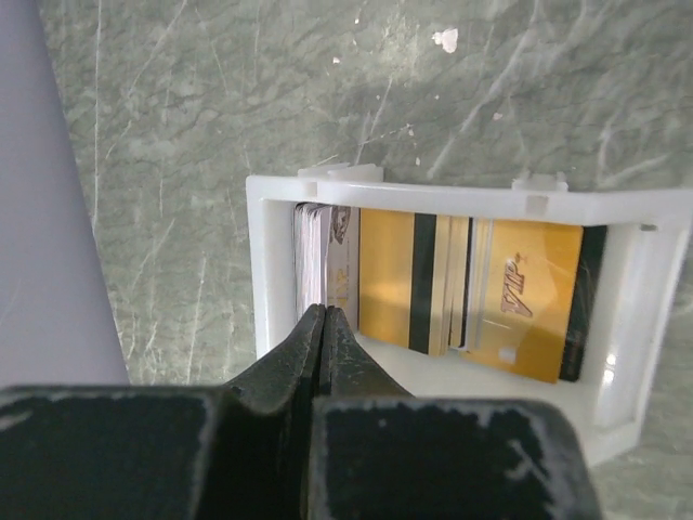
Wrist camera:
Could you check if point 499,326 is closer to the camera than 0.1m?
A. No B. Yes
A. No
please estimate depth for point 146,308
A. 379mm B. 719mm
A. 379mm
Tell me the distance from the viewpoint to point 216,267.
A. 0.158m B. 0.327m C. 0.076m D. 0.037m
B. 0.327m
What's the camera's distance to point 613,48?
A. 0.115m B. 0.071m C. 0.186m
C. 0.186m
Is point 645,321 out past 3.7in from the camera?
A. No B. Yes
B. Yes
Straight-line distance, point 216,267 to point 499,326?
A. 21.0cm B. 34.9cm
A. 21.0cm
